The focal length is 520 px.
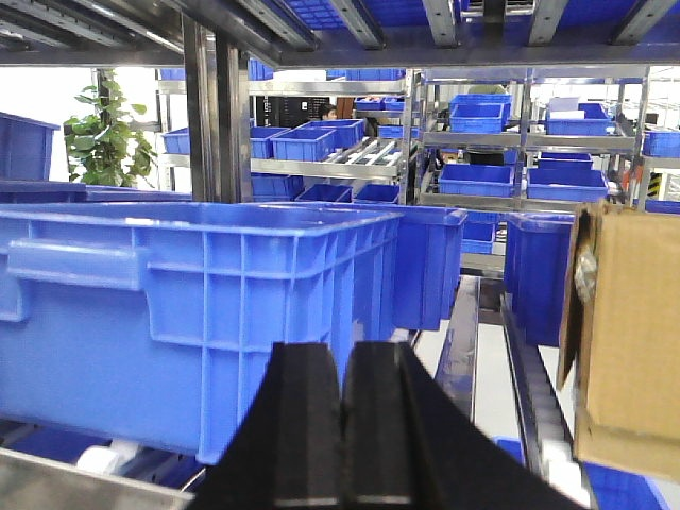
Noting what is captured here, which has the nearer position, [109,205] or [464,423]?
[464,423]

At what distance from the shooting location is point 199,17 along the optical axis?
84.4 cm

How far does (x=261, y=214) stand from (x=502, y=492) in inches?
27.92

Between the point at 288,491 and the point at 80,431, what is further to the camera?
the point at 80,431

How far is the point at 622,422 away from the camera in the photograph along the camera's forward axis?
38.8 centimetres

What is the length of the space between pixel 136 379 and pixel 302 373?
306 millimetres

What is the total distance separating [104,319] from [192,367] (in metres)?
0.072

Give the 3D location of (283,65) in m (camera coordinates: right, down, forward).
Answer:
(-0.138, -0.365, 1.126)

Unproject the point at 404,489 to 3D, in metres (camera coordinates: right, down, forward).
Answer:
(0.008, 0.036, 0.076)

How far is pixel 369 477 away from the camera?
78 millimetres

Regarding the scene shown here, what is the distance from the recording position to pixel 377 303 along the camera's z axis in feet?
2.000

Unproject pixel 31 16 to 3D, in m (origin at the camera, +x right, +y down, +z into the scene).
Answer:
(-0.636, -0.441, 1.059)

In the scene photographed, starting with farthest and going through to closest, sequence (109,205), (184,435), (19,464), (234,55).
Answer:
(234,55) > (109,205) > (184,435) > (19,464)

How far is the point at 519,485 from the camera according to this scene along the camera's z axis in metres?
0.069

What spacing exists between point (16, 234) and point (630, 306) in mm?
437

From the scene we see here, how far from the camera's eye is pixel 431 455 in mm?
76

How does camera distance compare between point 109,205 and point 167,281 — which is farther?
point 109,205

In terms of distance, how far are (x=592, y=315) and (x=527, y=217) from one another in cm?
40.7

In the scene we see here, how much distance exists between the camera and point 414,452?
82 mm

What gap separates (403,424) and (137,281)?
0.942 feet

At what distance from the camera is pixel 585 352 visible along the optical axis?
40.4 centimetres

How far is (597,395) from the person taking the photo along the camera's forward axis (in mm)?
393

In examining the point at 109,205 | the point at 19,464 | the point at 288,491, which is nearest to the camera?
the point at 288,491
